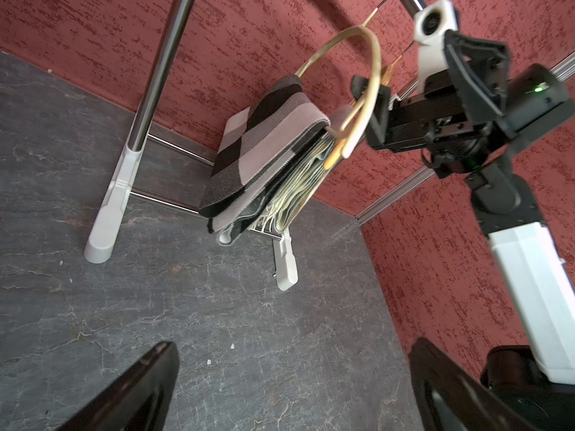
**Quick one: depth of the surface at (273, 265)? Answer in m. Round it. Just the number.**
0.61

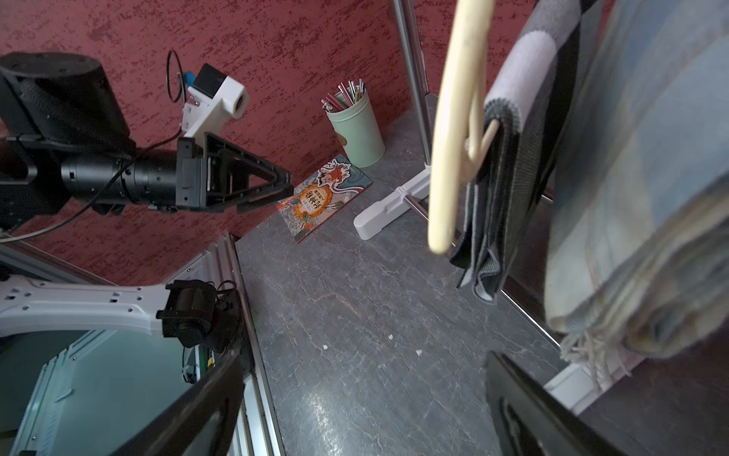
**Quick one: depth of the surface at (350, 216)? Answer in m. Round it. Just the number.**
0.60

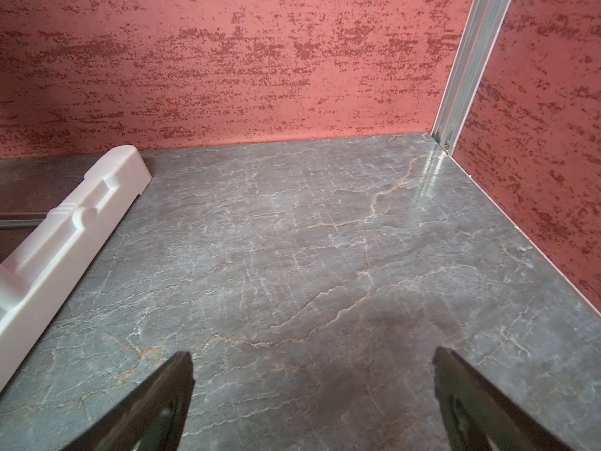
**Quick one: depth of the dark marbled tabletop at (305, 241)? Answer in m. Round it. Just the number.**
0.27

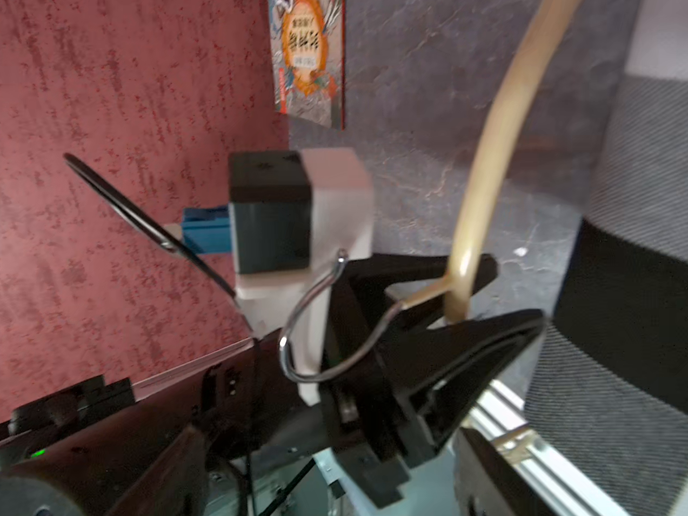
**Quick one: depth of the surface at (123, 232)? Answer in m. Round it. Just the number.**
0.55

